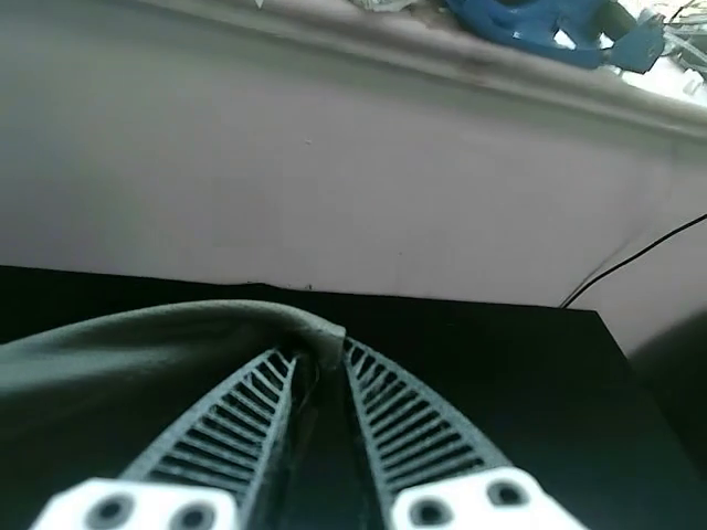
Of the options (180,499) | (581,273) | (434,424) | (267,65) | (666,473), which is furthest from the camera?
(581,273)

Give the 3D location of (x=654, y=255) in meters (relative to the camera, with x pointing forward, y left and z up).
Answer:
(0.545, -0.314, 0.011)

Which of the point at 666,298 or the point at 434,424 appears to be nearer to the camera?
the point at 434,424

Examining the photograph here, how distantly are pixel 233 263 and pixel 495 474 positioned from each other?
41.8 cm

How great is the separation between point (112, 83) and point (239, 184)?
4.46 inches

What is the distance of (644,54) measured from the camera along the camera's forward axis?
35.4 cm

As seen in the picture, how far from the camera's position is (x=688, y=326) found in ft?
2.17

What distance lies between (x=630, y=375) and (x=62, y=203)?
55.3 cm

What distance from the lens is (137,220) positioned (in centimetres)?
42.1

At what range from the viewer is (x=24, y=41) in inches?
12.08

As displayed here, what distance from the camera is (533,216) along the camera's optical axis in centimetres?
47.9

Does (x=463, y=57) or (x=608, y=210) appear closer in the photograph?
(x=463, y=57)

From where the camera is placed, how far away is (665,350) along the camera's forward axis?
698 millimetres

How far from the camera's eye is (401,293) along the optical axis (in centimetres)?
53.4

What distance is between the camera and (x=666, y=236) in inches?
20.72

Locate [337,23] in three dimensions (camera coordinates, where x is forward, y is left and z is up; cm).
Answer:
(31.1, 1.8, 15.0)

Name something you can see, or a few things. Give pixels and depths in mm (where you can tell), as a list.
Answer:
- pale wall [333, 178]: 415 mm
- grey shirt [200, 332]

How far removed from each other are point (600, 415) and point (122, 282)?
1.491 feet
